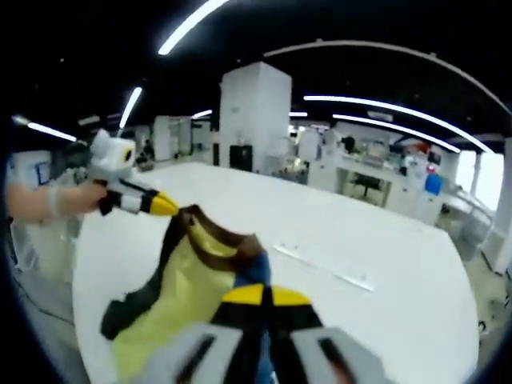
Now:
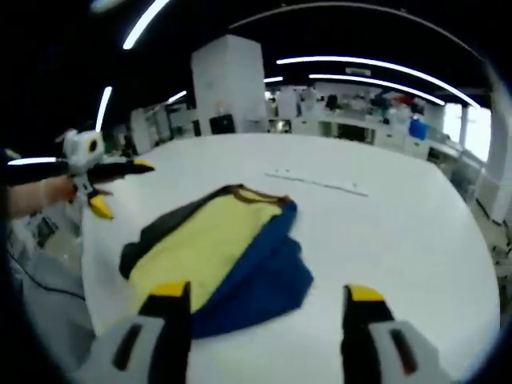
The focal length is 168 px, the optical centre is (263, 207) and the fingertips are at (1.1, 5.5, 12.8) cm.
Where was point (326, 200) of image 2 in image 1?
[329, 297]
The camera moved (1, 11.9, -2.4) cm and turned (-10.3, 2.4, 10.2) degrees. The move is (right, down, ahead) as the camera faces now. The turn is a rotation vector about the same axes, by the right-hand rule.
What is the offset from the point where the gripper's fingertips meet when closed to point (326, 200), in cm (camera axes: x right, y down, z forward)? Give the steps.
In image 1: (329, 297)
Lens distortion: too large to triangulate
Depth ~ 35.1 cm
Right of the camera ~ 13.8 cm
Down from the camera ~ -1.6 cm
Offset = (right, down, depth) - fingertips = (13.8, -1.6, 35.1) - (1.1, 5.5, 12.8) = (12.7, -7.1, 22.3) cm
If I closed now, would that point be between the fingertips? no
